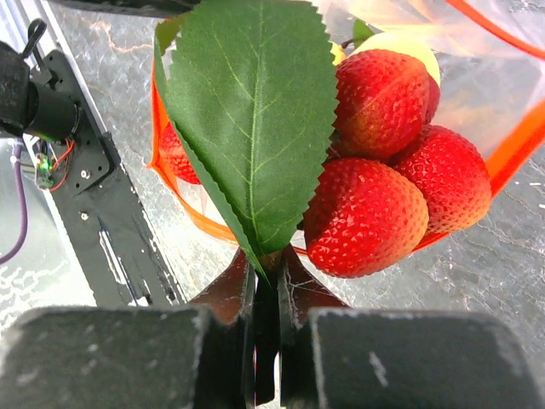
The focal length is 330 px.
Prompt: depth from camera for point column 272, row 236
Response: approx. 90 millimetres

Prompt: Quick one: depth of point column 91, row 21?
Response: approx. 440 millimetres

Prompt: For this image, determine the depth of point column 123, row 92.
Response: approx. 417 millimetres

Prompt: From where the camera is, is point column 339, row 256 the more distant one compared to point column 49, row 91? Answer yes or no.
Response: no

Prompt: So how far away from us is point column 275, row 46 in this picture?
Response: approx. 77 millimetres

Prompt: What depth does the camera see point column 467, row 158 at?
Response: approx. 109 millimetres

